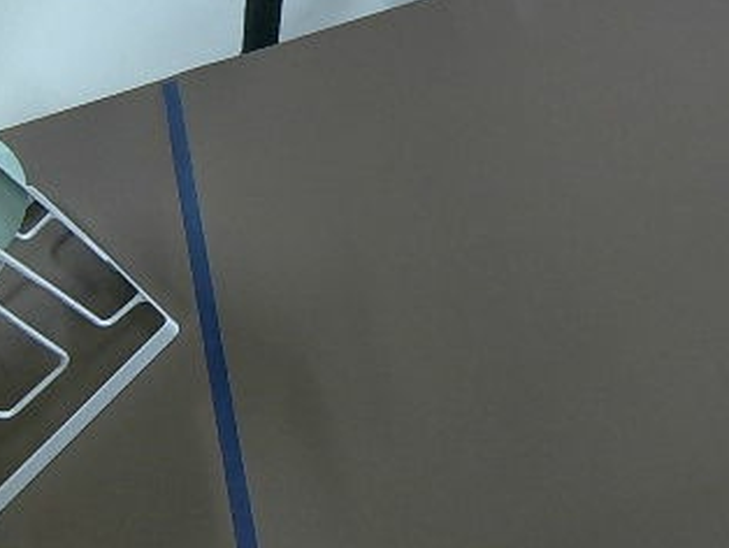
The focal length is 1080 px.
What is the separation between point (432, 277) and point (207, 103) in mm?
177

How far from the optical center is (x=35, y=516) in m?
0.56

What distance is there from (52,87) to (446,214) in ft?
1.19

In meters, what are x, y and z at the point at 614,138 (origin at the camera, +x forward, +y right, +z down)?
(0.568, 0.134, -0.073)

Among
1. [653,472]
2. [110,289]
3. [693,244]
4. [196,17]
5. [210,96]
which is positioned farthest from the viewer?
[196,17]

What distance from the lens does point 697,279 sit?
52.7 centimetres

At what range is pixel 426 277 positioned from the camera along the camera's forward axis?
563 mm

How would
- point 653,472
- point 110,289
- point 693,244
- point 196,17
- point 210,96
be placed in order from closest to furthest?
point 653,472, point 693,244, point 110,289, point 210,96, point 196,17

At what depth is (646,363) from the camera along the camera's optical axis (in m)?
0.52

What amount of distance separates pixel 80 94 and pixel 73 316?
0.25 m

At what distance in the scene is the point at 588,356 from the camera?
1.723 ft

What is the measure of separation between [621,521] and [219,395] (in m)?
0.21

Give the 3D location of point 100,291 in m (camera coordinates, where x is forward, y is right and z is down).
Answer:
(0.599, -0.139, 0.009)

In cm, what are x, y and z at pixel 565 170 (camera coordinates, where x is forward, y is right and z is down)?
(56.8, 10.7, -5.5)

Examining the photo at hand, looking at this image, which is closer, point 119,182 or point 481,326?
point 481,326

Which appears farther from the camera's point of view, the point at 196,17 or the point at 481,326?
the point at 196,17

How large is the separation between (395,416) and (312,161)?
0.16 meters

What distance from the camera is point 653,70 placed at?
0.58 meters

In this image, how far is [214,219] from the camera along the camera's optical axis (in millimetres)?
606

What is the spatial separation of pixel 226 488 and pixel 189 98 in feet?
0.76

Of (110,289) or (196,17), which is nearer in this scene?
(110,289)

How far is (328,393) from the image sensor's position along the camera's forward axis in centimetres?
55.0

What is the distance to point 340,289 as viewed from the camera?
1.875 ft
